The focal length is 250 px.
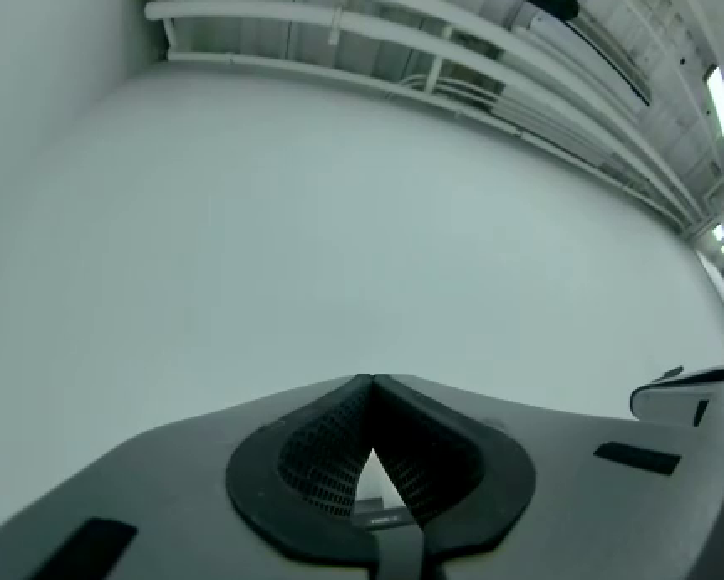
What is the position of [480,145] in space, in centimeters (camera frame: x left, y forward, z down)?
(-60.9, 108.4, -72.3)

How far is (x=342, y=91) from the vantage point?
985 millimetres

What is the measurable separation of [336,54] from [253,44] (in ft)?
1.574

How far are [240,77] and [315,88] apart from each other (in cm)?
36.1

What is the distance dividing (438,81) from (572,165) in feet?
3.837

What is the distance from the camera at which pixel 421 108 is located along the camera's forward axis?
109.6 centimetres

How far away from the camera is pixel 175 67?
79.1 centimetres

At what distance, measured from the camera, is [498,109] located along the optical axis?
109.5 cm

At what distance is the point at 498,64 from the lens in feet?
2.741

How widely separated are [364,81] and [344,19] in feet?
0.959

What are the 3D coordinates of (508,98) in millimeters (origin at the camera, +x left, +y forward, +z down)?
(-815, 1026, -1023)

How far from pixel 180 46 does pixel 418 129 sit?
49.42 inches

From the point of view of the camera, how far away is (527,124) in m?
1.163

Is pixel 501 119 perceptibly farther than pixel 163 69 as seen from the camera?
Yes

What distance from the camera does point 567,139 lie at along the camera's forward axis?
1221 millimetres

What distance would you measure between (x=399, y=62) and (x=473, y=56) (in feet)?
1.584

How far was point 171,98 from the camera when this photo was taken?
67.7 centimetres

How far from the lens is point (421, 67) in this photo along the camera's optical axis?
3.651 ft

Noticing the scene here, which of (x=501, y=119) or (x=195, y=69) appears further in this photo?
(x=501, y=119)

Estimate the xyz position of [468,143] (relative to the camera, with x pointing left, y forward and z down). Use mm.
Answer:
(-529, 1055, -707)
